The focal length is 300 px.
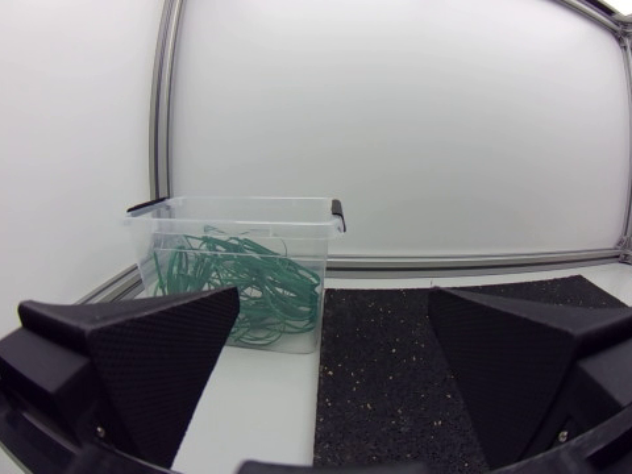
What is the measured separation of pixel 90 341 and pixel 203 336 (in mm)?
42

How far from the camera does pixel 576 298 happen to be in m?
0.406

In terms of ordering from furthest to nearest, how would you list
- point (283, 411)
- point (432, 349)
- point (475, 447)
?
point (432, 349) > point (283, 411) > point (475, 447)

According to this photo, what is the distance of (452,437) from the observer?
0.670 ft

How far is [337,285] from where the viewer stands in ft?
1.877

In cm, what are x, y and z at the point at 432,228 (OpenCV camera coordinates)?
(25.7, -1.7, 62.4)

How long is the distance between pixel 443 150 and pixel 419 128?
71 millimetres

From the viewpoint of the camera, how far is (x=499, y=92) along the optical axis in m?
0.527

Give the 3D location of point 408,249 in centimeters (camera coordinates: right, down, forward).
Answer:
(20.5, 2.9, 64.0)

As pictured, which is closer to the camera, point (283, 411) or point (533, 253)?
point (283, 411)

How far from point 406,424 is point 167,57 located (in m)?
0.746

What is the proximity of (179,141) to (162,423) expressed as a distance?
65.7 centimetres

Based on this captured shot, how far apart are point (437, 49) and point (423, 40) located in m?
0.038

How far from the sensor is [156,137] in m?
0.554

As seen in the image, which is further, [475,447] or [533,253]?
[533,253]

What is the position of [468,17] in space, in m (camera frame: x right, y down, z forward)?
(0.343, -0.496, 0.478)

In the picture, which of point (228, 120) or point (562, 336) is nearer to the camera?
point (562, 336)

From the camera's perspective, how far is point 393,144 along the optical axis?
58.0cm

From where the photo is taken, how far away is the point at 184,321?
0.237 ft

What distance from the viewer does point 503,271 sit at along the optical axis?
59.2 cm

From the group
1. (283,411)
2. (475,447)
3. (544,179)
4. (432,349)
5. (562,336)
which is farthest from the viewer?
(544,179)

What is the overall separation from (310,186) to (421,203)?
0.796ft

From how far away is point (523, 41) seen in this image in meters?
0.478
